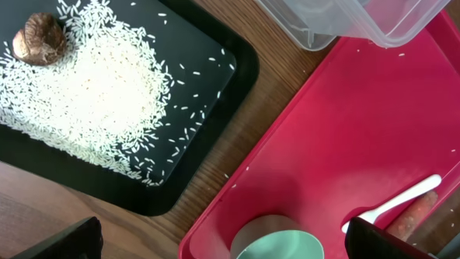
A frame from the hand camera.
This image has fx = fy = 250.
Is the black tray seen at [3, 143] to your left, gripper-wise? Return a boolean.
true
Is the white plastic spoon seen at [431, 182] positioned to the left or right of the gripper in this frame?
Looks like right.
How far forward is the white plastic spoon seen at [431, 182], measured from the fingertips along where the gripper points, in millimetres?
About 224 mm.
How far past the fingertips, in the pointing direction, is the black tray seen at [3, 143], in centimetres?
12.4 cm more.
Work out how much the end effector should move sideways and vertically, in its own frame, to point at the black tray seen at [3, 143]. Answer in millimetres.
In the gripper frame, pointing the fingers straight at the black tray seen at [3, 143] calls for a shift of 195 mm to the left and 26 mm down.
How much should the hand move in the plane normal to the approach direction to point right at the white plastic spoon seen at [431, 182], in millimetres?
It's 294 mm to the right and 138 mm down.
